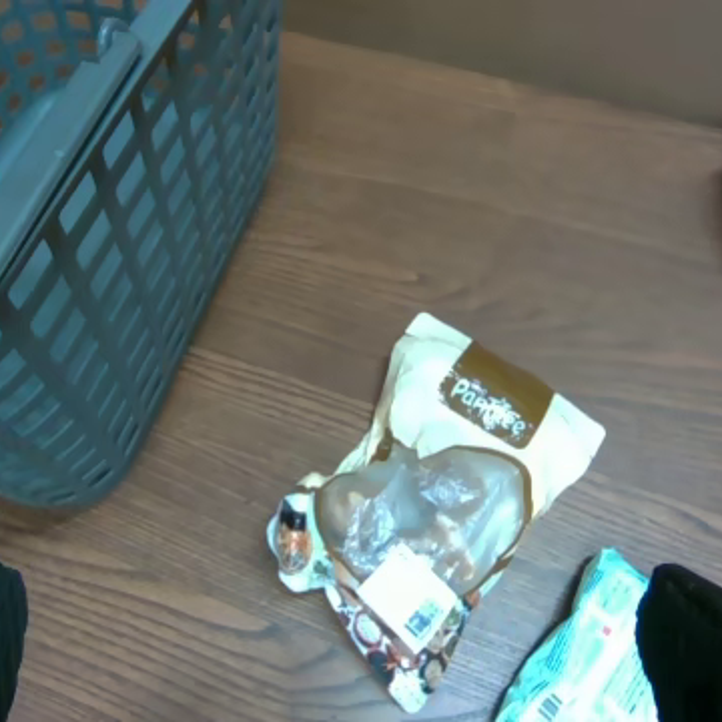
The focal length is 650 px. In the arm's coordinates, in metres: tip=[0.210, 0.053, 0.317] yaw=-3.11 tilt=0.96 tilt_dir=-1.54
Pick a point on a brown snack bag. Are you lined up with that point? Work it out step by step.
Brown snack bag: pixel (396, 532)
Going straight down, the gripper lands at: (316, 690)
Offset right in the picture ≈ 0.046 m
Offset up in the picture ≈ 0.084 m
Picture right, in the arm's axes = (cos(yaw), sin(yaw)) = (cos(-3.11), sin(-3.11)) = (-1.000, -0.032)
Picture up, in the arm's axes = (-sin(yaw), cos(yaw)) = (0.032, -1.000)
Move = offset right × picture right + offset up × picture up = 0.046 × (-1.000, -0.032) + 0.084 × (0.032, -1.000) = (-0.043, -0.085) m
New position = tip + move = (0.210, 0.053) + (-0.043, -0.085) = (0.167, -0.032) m
Length of the move = √((-0.043)² + (-0.085)²) = 0.095 m
Lined up (within 0.02 m)? 0.095 ≥ 0.02, so no
